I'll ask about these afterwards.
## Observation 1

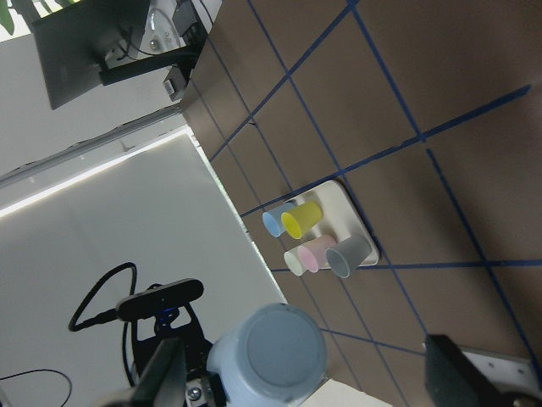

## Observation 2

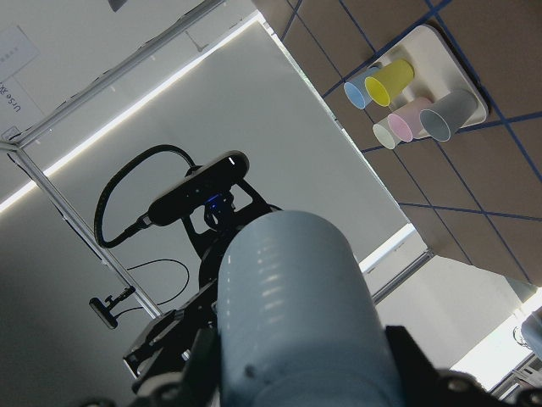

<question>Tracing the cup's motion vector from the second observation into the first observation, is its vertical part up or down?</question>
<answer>down</answer>
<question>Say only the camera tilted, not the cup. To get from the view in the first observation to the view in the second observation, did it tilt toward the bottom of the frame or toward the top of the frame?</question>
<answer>toward the bottom of the frame</answer>
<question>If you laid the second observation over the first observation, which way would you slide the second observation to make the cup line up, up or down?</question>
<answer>down</answer>
